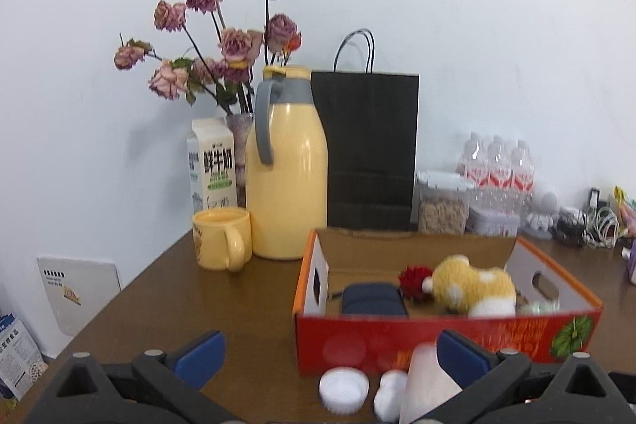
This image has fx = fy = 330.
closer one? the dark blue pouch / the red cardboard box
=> red cardboard box
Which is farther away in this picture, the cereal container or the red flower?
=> cereal container
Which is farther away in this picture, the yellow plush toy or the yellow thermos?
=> yellow thermos
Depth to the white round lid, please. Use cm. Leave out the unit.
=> 25.8
